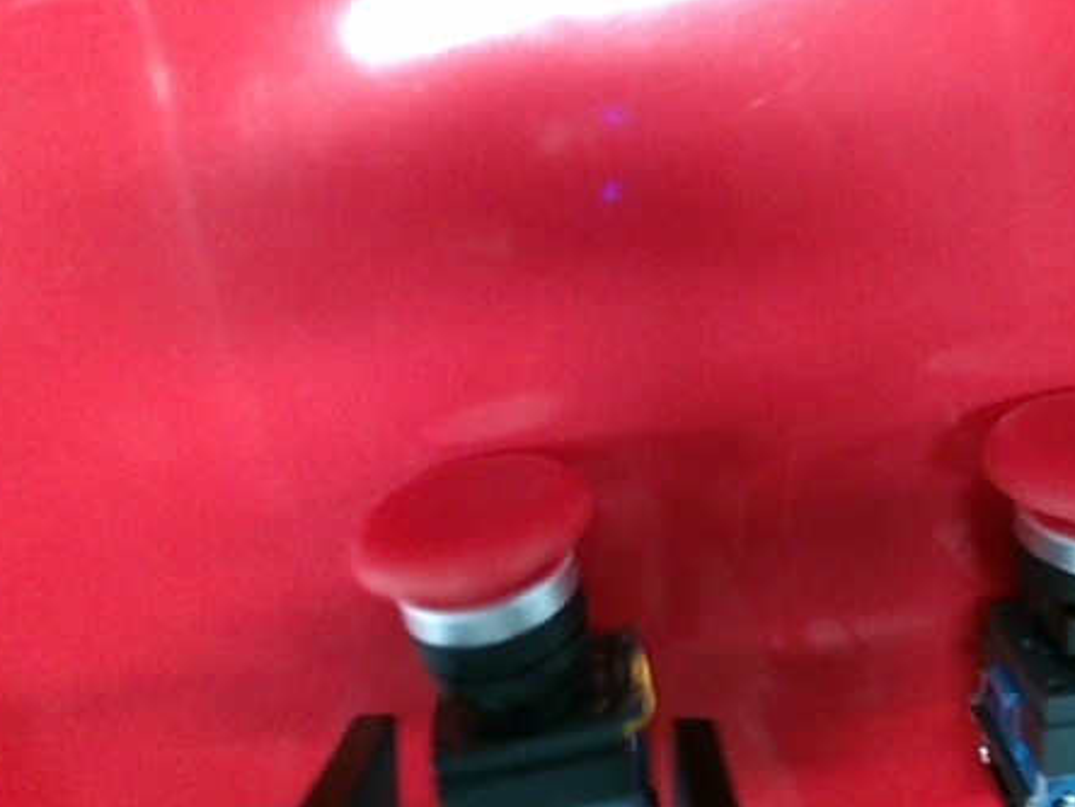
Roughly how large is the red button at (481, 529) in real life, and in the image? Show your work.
True size ≈ 3.9 cm
Opposite edges: (353, 573), (588, 494)
Size in the image = √((588 - 353)² + (573 - 494)²) = 248 px
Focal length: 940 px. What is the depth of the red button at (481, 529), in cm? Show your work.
Depth = focal length · true size / size in the image = 940 · 3.9 / 248 = 14.8 cm
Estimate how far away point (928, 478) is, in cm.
16.1
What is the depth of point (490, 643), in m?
0.140
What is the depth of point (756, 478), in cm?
16.2
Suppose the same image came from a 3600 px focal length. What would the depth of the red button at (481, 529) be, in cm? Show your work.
Depth = focal length · true size / size in the image = 3600 · 3.9 / 248 = 56.6 cm
